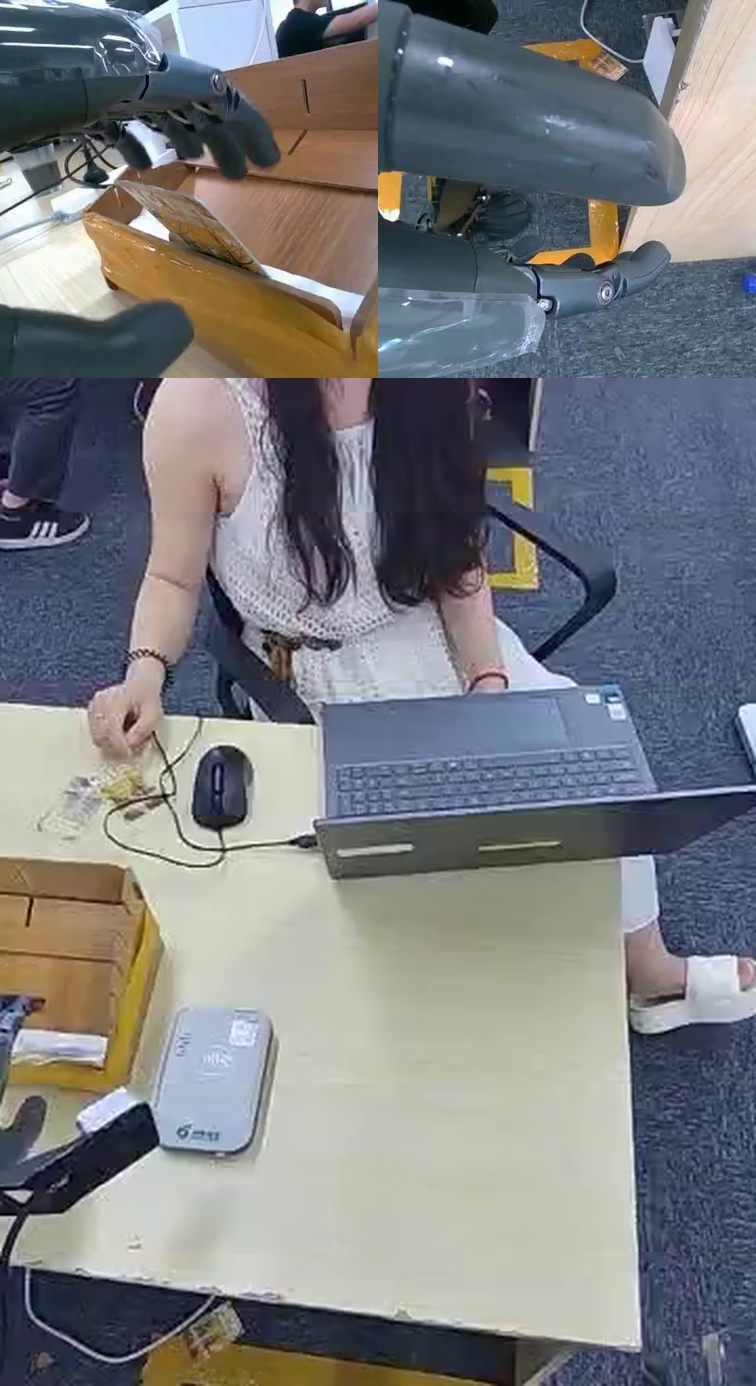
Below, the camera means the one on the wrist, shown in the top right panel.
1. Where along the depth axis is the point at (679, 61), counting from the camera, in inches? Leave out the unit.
4.8
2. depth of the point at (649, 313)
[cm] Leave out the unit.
63.5
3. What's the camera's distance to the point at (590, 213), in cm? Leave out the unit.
71.7
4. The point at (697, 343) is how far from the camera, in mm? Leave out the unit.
605
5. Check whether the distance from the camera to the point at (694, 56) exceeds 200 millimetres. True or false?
False.
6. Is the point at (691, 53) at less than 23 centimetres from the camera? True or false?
True.
